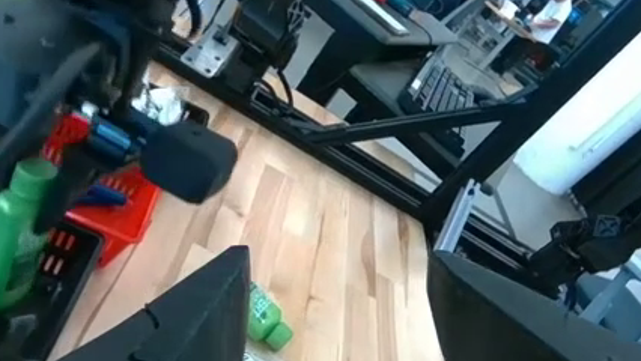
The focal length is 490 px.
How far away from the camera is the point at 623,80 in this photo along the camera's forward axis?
3753mm

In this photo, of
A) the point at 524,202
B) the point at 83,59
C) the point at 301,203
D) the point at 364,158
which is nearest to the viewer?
the point at 83,59

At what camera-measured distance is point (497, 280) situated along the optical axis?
0.291 feet

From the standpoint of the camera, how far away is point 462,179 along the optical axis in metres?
0.738

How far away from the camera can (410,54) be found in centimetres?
110.1

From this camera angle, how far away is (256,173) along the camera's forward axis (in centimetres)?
61.1

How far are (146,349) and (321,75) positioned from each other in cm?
94.9

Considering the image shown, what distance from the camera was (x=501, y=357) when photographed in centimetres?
7.7

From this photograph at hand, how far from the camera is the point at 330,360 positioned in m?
0.461

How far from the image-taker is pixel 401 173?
807 millimetres

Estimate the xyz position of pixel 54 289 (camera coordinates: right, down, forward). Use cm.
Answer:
(-19.7, 8.1, 34.9)

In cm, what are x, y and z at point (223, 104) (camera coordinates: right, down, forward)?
(-13.8, -10.7, 68.5)

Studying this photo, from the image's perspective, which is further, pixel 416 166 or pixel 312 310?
pixel 416 166

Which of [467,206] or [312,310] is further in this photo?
[467,206]

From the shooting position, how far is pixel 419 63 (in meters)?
1.126

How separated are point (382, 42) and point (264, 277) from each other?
0.591 m

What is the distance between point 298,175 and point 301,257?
0.502ft

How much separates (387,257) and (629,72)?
3896 mm

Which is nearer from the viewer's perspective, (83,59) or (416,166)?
(83,59)

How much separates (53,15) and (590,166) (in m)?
4.441

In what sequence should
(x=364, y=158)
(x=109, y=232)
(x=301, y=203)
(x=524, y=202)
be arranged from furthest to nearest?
(x=524, y=202), (x=364, y=158), (x=301, y=203), (x=109, y=232)

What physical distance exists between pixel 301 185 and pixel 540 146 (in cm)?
389.9

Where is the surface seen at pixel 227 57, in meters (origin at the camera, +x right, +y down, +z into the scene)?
(-0.134, -0.176, 0.695)
